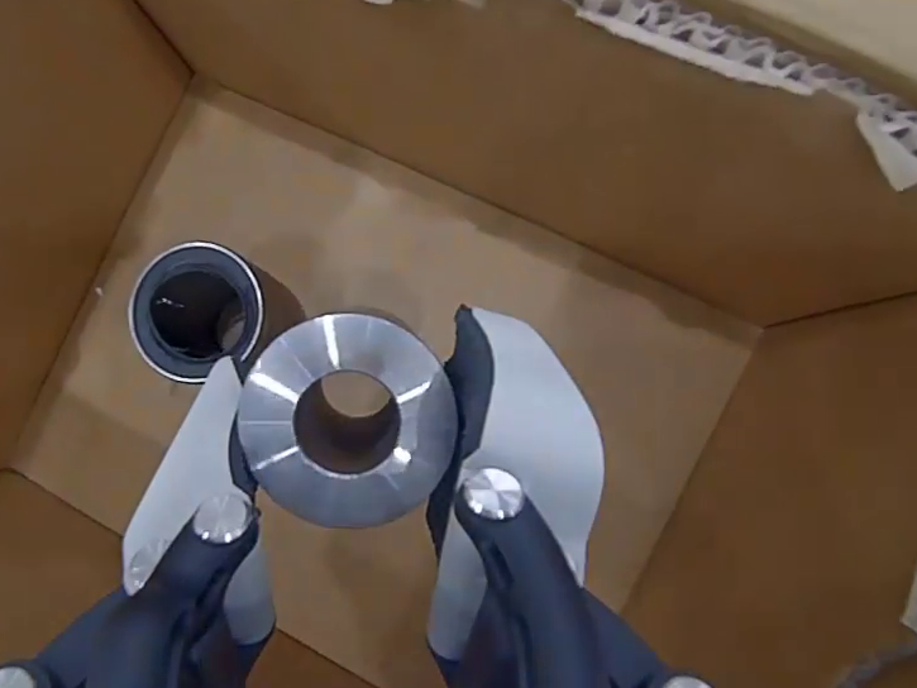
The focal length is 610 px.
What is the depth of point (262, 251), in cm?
28.3
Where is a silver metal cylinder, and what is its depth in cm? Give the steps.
Position in the image: (344, 464)
Edges: (237, 419), (457, 419)
Apparent size = 457 - 237 = 220 px
True size ≈ 3.6 cm
Distance from the camera = focal length × true size / apparent size = 610 × 3.6 / 220 = 10.0 cm
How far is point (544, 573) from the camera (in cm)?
7.4
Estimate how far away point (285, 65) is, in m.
0.227
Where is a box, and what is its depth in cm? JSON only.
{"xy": [805, 122], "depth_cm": 12.1}
